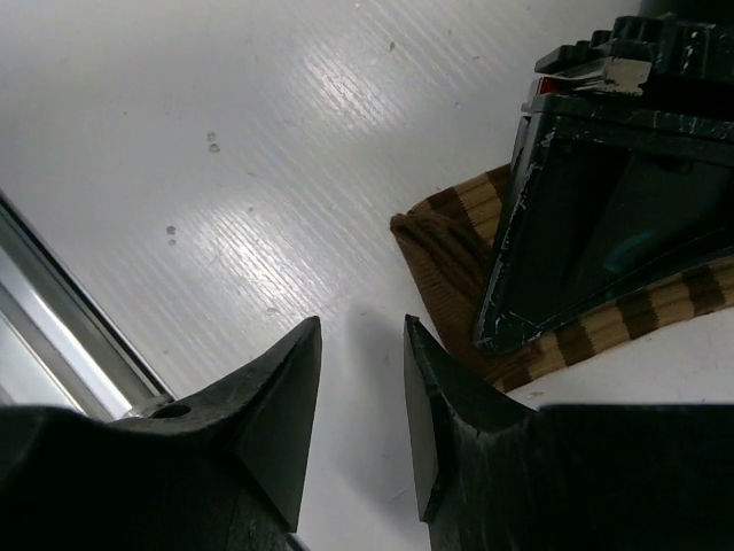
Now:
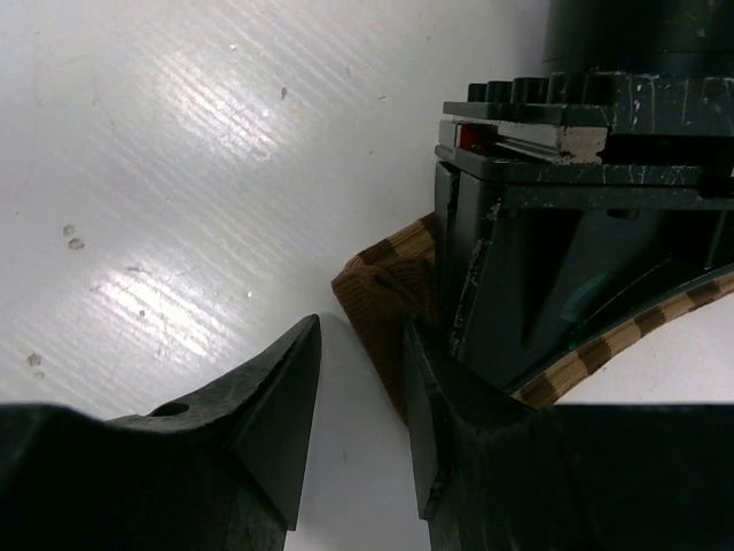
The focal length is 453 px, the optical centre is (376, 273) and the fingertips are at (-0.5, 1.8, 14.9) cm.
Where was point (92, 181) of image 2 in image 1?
[234, 102]
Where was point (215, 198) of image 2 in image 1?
[321, 126]
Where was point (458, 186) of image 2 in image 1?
[528, 129]
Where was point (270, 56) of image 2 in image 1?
[385, 15]
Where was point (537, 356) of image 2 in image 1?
[575, 300]
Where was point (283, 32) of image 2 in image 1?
out of view
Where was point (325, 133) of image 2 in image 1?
[420, 83]
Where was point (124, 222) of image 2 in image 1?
[252, 136]
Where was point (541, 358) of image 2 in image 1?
[579, 302]
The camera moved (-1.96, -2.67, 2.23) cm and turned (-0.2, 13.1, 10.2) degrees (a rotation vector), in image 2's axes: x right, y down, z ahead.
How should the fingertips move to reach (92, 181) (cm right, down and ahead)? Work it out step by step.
Same point in image 1: (234, 102)
Lens distortion: small
Without the rotation = (234, 102) rotated by (0.2, -13.1, -10.2) degrees = (76, 121)
Shift in y = 121 - 181 = -60 px
Pixels from centre = 121 - 273 = -152 px
Depth = (focal length * move down - pixels from centre * move ahead) / shift = (453 * (-2.67) - (-152) * 2.23) / (-60) = (-1209.51 - (-338.96)) / (-60) = -870.55 / (-60) = 14.5 cm
Right of the camera = (x - centre x) * depth / focal length = (92 - 376) * 14.5 / 453 = -9.1 cm
Down from the camera = (y - centre y) * depth / focal length = (181 - 273) * 14.5 / 453 = -2.9 cm
Offset = (right, down, depth) - fingertips = (-9.1, -2.9, 14.5) - (-0.5, 1.8, 14.9) = (-8.6, -4.7, -0.4) cm
Between the fingers? no
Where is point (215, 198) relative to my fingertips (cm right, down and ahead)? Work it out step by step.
Same point in image 1: (321, 126)
Lens distortion: small
Without the rotation = (321, 126) rotated by (0.2, -13.1, -10.2) degrees = (184, 137)
Shift in y = 137 - 198 = -61 px
Pixels from centre = 137 - 273 = -136 px
Depth = (focal length * move down - pixels from centre * move ahead) / shift = (453 * (-2.67) - (-136) * 2.23) / (-61) = (-1209.51 - (-303.28)) / (-61) = -906.23 / (-61) = 14.9 cm
Right of the camera = (x - centre x) * depth / focal length = (215 - 376) * 14.9 / 453 = -5.3 cm
Down from the camera = (y - centre y) * depth / focal length = (198 - 273) * 14.9 / 453 = -2.5 cm
Offset = (right, down, depth) - fingertips = (-5.3, -2.5, 14.9) - (-0.5, 1.8, 14.9) = (-4.8, -4.3, 0.0) cm
Between the fingers? no
